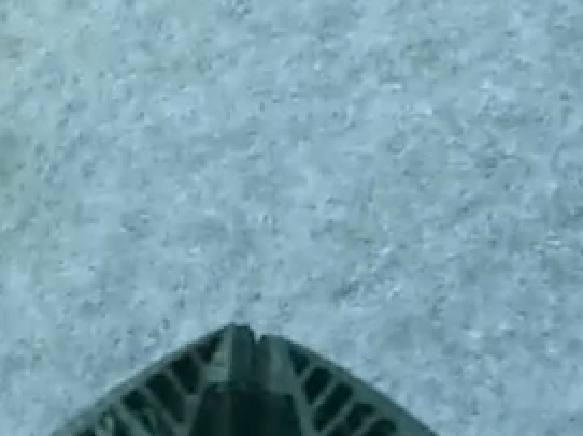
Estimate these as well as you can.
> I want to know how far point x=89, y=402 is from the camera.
The photo places point x=89, y=402 at a depth of 7.3 inches.
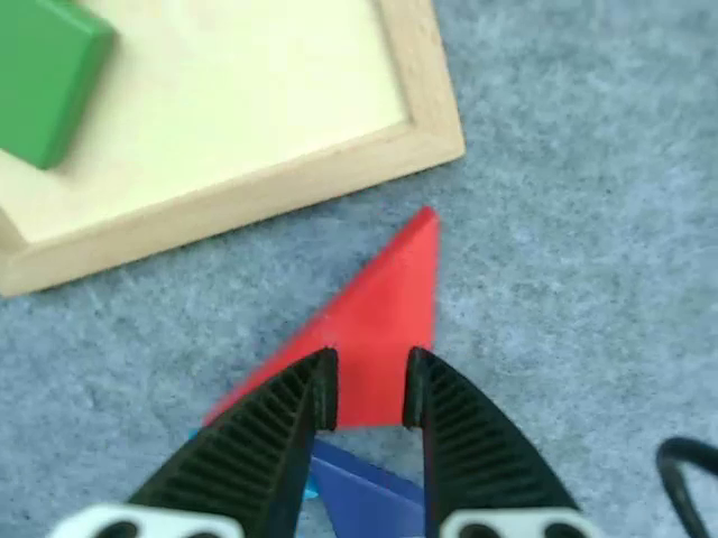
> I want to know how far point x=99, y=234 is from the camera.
The photo places point x=99, y=234 at a depth of 4.8 inches.
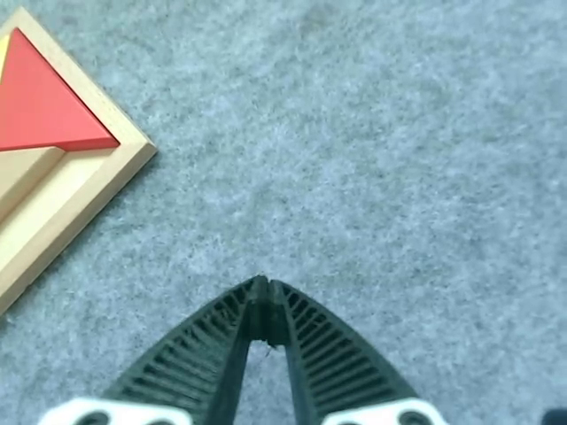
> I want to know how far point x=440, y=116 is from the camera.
The photo places point x=440, y=116 at a depth of 5.9 inches.
